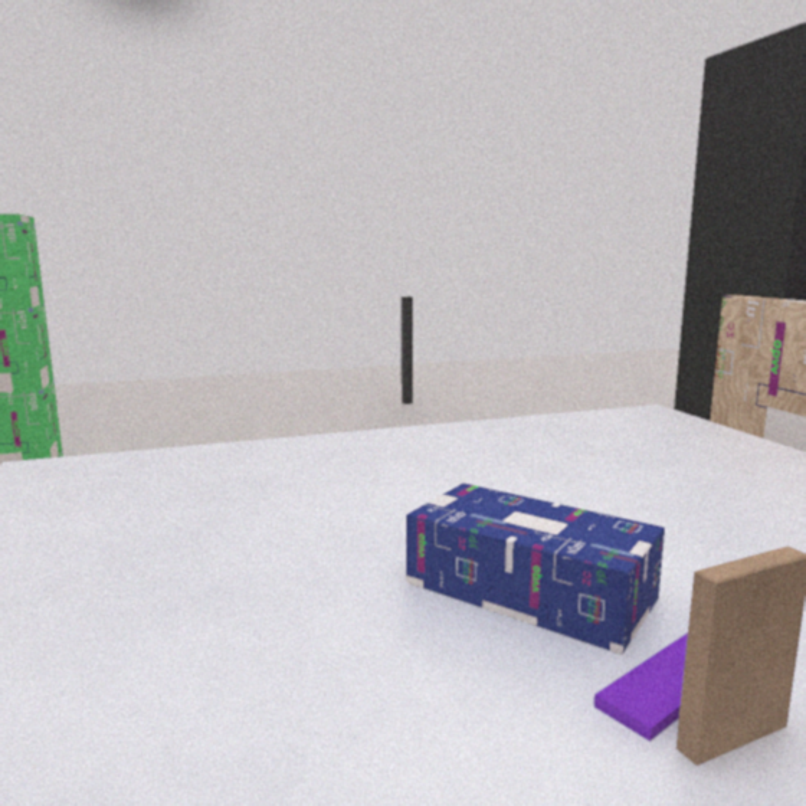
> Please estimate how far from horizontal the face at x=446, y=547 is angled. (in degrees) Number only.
90
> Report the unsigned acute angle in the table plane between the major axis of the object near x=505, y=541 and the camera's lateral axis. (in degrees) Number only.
35
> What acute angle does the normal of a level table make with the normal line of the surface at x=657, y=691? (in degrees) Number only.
0
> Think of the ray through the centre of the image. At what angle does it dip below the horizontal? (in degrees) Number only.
13
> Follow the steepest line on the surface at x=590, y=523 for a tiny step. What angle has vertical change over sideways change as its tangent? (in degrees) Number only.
0
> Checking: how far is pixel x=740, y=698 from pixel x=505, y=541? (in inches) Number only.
5.3
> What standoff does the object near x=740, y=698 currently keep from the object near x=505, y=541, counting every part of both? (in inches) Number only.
2.4
